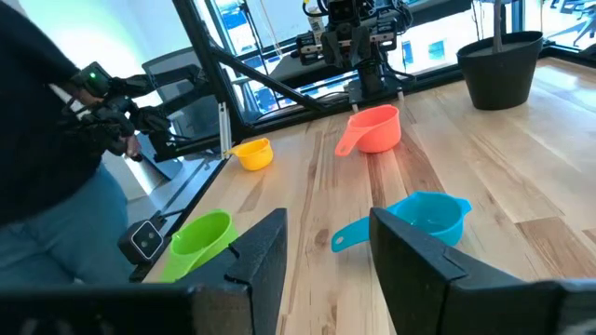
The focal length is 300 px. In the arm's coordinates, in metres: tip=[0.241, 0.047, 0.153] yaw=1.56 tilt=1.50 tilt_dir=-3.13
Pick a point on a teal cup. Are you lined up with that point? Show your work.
Teal cup: pixel (427, 217)
Where the gripper would land if it went straight down: below the picture
Offset right in the picture: about 0.079 m
Offset up in the picture: about 0.173 m
Picture right, in the arm's axes = (cos(yaw), sin(yaw)) = (cos(1.56), sin(1.56)) = (0.011, 1.000)
Picture up, in the arm's axes = (-sin(yaw), cos(yaw)) = (-1.000, 0.011)
Move = offset right * picture right + offset up * picture up = 0.079 * (0.011, 1.000) + 0.173 * (-1.000, 0.011) = (-0.172, 0.081) m
Goal = tip + move = (0.241, 0.047) + (-0.172, 0.081) = (0.069, 0.128) m
Length of the move = sqrt((-0.172)^2 + 0.081^2) = 0.190 m
Lined up (within 0.02 m)? 0.190 >= 0.02, so no
